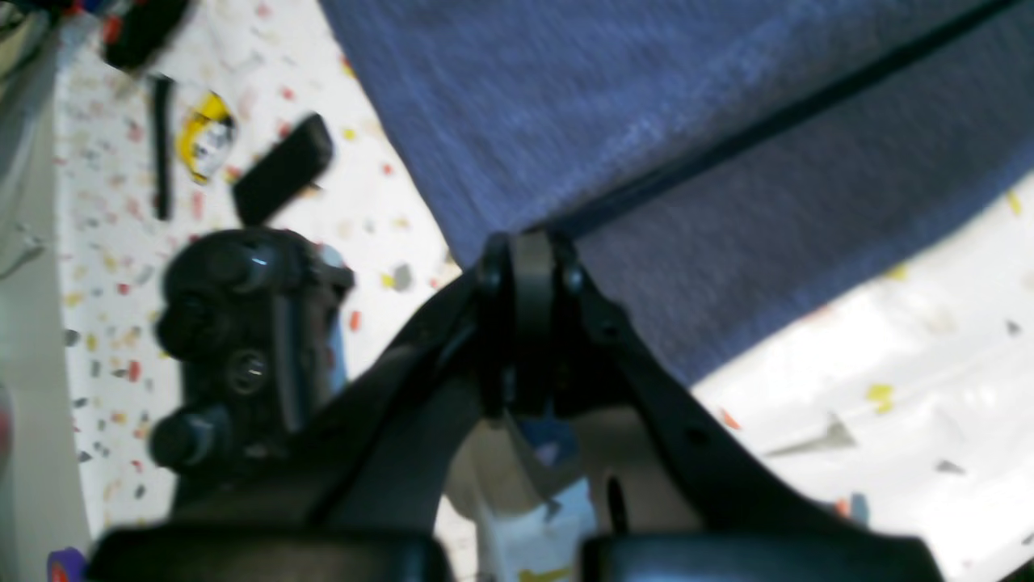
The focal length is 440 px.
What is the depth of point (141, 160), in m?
0.314
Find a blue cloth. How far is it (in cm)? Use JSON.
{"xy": [544, 98], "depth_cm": 17.7}
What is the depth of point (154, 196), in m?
0.297
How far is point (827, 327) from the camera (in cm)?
12.9
